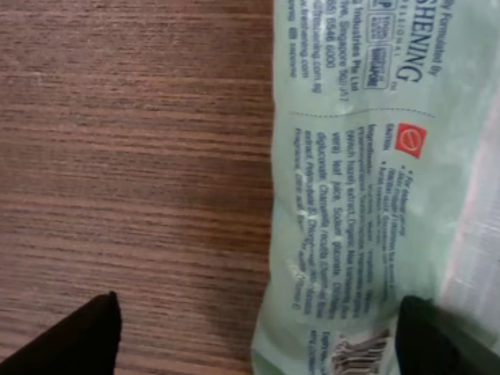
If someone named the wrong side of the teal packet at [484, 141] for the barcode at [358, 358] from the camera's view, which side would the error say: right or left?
right

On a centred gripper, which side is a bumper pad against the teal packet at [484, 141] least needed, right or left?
left

